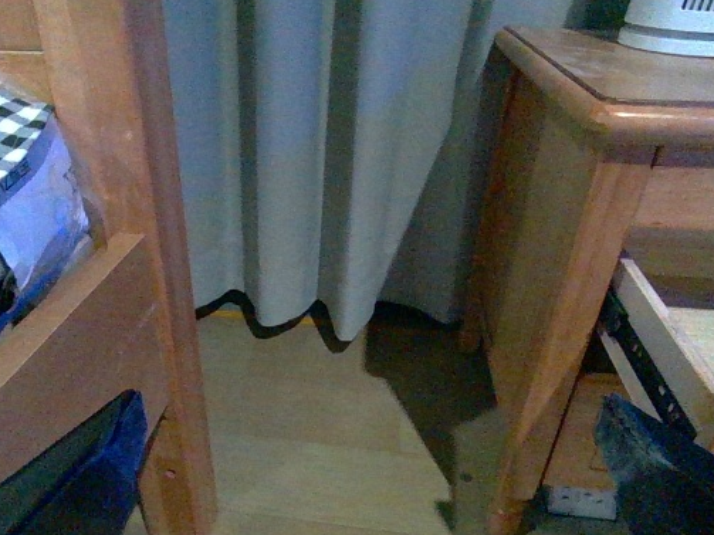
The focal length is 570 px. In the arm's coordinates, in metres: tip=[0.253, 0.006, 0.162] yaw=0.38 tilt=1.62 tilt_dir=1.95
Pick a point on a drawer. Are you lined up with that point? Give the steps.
Drawer: at (684, 338)
Going straight down, the gripper lands: below the picture
Offset right in the picture: about 0.225 m
Offset up in the picture: about 0.218 m
Picture right, in the arm's axes = (cos(yaw), sin(yaw)) = (cos(0.38), sin(0.38)) = (0.929, 0.371)
Picture up, in the arm's axes = (-sin(yaw), cos(yaw)) = (-0.371, 0.929)
Move = offset right * picture right + offset up * picture up = 0.225 * (0.929, 0.371) + 0.218 * (-0.371, 0.929) = (0.128, 0.286) m
New position = tip + move = (0.253, 0.006) + (0.128, 0.286) = (0.381, 0.292) m
Length of the move = sqrt(0.128^2 + 0.286^2) = 0.313 m
Lined up (within 0.02 m)? 0.313 >= 0.02, so no
